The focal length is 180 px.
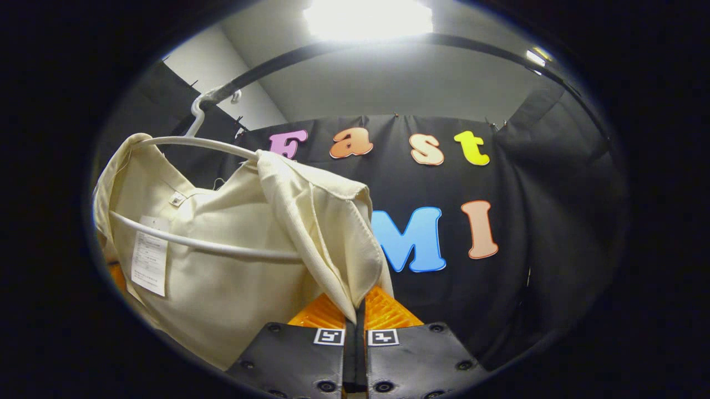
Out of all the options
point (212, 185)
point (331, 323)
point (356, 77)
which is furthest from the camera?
point (356, 77)

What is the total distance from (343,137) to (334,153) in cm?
13.0

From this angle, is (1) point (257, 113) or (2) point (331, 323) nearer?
(2) point (331, 323)

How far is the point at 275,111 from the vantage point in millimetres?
2405

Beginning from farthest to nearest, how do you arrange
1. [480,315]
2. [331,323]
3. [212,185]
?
1. [212,185]
2. [480,315]
3. [331,323]

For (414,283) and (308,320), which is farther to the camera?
(414,283)

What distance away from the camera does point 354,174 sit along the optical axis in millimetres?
799

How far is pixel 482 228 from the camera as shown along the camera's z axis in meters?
0.633

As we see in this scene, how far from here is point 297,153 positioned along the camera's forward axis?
2.949ft

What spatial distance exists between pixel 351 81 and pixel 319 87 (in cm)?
49.0

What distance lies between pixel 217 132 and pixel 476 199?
1.604 m

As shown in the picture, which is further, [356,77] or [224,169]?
[356,77]

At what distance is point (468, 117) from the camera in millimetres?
2221

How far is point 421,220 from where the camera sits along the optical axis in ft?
2.219

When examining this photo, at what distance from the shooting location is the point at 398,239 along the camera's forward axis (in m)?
0.657

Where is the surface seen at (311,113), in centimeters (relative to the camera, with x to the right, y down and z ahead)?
(-78.5, -178.7, 266.3)

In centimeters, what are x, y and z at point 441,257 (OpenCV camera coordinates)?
(33.0, 24.0, 61.0)

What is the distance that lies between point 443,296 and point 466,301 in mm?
122

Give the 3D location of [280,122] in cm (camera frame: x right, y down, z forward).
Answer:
(-133.8, -162.7, 264.7)

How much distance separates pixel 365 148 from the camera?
850 mm

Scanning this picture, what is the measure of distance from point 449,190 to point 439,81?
2.215m

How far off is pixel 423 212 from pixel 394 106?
248.4cm

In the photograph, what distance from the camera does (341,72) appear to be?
70.21 inches
